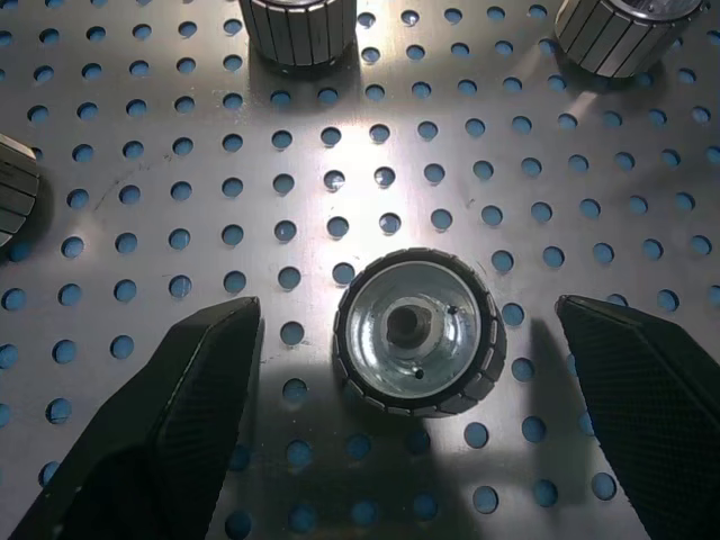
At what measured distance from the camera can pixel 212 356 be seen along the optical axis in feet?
0.243

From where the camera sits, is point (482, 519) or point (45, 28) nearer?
point (482, 519)

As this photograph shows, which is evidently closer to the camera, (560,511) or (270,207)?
(560,511)

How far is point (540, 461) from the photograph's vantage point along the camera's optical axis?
0.107 m

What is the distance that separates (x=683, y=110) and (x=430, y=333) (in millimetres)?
119

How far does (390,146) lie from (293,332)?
0.203 feet

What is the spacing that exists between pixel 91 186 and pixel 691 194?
176 millimetres

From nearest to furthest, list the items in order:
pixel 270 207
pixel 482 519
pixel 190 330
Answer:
pixel 190 330
pixel 482 519
pixel 270 207

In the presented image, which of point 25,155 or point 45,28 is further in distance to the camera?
point 45,28

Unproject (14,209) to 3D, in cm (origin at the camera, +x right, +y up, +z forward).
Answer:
(-8.7, 1.6, 10.9)

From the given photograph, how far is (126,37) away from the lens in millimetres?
141

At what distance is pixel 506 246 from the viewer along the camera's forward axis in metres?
0.123

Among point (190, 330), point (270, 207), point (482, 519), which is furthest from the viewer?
point (270, 207)

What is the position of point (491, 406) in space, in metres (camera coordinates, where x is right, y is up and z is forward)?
(0.033, -0.034, 0.110)

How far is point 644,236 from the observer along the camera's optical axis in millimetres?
125

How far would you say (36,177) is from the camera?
0.377 feet

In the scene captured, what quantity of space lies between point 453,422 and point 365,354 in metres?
0.033

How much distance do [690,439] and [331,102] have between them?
0.121 meters

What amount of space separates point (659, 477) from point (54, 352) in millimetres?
134

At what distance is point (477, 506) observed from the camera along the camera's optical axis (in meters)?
0.104

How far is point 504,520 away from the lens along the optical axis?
0.339ft

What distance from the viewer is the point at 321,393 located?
111 mm

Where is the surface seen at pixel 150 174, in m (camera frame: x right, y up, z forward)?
(-0.061, 0.029, 0.127)
